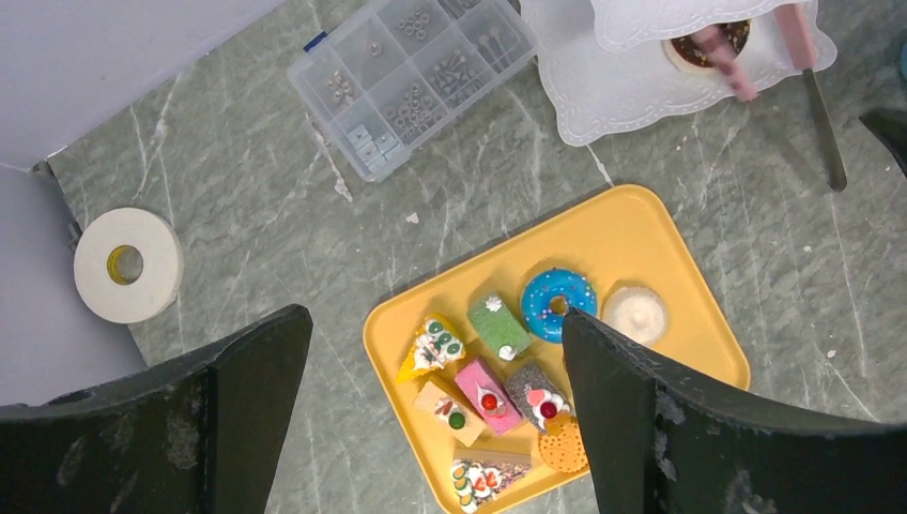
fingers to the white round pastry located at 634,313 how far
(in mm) 304
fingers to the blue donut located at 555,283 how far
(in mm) 278
